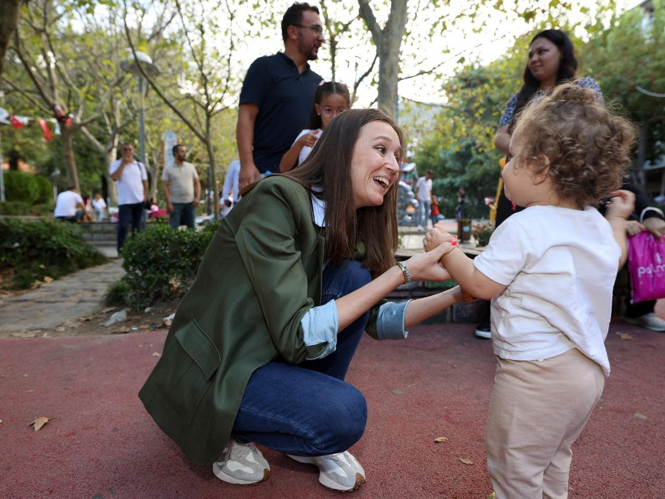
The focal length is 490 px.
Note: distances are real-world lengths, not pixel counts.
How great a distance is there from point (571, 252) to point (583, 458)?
47.0 inches

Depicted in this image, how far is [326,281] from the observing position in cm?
206

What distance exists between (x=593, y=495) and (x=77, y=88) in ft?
67.1

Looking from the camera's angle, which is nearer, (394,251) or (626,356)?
(394,251)

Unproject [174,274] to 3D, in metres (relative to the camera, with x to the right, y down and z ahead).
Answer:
(-1.60, 0.26, 4.90)

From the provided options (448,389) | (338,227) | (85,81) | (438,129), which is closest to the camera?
(338,227)

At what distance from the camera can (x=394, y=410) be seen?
260 centimetres

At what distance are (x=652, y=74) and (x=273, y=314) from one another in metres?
23.8

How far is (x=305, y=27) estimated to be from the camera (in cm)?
354

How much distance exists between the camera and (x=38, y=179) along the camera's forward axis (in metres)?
32.0

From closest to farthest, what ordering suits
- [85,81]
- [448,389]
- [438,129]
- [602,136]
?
1. [602,136]
2. [448,389]
3. [438,129]
4. [85,81]

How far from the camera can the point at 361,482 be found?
1937 millimetres

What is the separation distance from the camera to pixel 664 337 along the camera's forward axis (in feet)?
13.0

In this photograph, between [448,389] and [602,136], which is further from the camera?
[448,389]

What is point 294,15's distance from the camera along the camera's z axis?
3.56 m

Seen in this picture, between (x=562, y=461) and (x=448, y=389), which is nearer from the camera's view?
(x=562, y=461)

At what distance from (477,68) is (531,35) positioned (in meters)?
16.6

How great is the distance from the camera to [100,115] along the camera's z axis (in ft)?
55.9

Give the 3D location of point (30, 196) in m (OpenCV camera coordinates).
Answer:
(-19.25, -3.36, 30.74)

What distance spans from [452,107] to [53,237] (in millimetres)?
6940

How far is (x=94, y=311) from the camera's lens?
5037 mm

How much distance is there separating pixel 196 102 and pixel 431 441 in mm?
9880

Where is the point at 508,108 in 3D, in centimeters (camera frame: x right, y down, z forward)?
(129, -103, 358)
